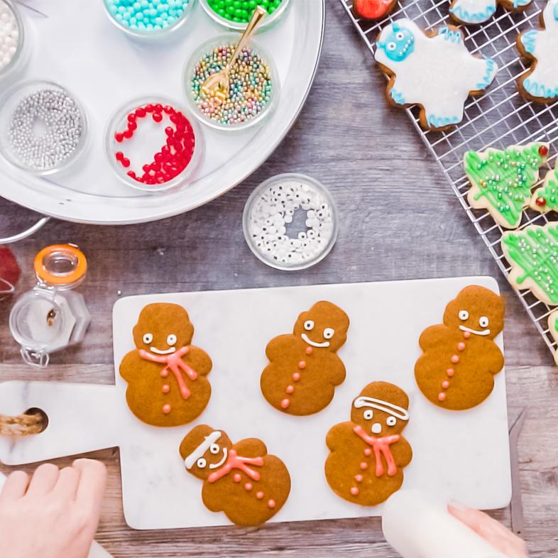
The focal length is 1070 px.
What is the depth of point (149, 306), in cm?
78.0
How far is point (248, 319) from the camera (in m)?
0.785
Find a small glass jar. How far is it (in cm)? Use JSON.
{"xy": [52, 305], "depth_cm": 77.1}
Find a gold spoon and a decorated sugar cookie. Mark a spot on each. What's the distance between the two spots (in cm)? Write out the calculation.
Gold spoon: pixel (222, 75), depth ≈ 76.3 cm
Decorated sugar cookie: pixel (431, 72), depth ≈ 77.0 cm
Gap across the image ≈ 15.0 cm
Depth gap = 77.0 - 76.3 = 0.7 cm
Straight-line distance = √(gap across the image² + depth gap²) = √(15.0² + 0.7²) = 15.0 cm
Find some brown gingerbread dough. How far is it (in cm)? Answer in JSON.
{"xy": [463, 351], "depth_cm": 77.9}
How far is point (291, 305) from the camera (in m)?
0.785
